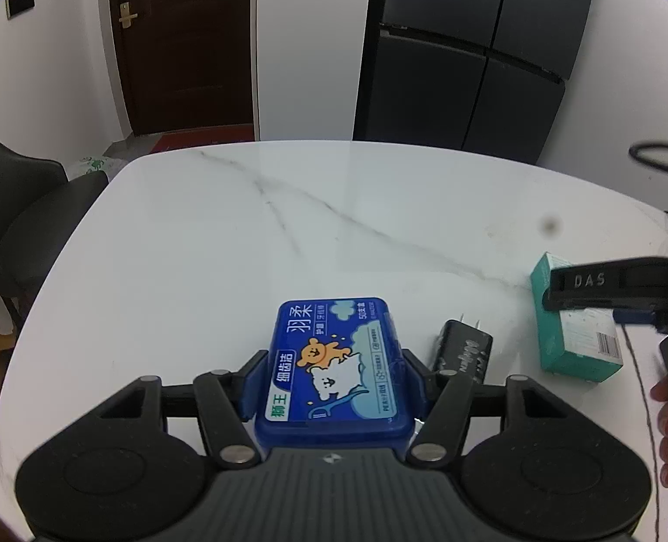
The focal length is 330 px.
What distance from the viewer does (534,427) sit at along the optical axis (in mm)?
60

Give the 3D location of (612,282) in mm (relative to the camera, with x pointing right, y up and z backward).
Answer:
(155, -4, -131)

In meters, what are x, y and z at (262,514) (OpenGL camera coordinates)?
(-0.012, -0.040, -0.041)

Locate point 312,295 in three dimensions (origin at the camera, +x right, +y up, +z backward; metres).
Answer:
(-0.015, -0.018, -0.237)

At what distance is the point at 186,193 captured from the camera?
0.31m

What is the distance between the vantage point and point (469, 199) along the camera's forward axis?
0.34 metres

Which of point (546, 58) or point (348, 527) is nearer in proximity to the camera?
point (348, 527)

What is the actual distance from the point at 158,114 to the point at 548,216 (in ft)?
7.33

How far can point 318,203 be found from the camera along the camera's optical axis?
30.8 cm

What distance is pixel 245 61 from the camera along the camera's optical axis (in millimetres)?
1561

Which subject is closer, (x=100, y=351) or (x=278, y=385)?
(x=278, y=385)

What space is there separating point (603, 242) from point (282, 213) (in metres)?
0.41

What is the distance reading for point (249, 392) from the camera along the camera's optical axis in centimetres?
10.6

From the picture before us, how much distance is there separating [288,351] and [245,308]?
10.1 centimetres

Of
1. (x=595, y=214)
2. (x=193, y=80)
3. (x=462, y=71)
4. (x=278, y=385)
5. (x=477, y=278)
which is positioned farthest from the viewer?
(x=193, y=80)

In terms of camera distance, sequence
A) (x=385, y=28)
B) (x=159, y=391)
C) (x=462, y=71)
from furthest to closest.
(x=462, y=71) > (x=385, y=28) > (x=159, y=391)

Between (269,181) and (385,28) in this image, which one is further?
(385,28)

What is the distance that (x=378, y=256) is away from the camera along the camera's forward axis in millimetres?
267

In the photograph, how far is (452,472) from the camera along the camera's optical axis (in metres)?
0.05

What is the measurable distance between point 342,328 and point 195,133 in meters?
2.11

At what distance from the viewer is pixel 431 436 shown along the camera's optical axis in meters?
0.07

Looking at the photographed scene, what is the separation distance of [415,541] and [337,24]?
3.686 feet

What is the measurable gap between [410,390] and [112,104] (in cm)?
227.0
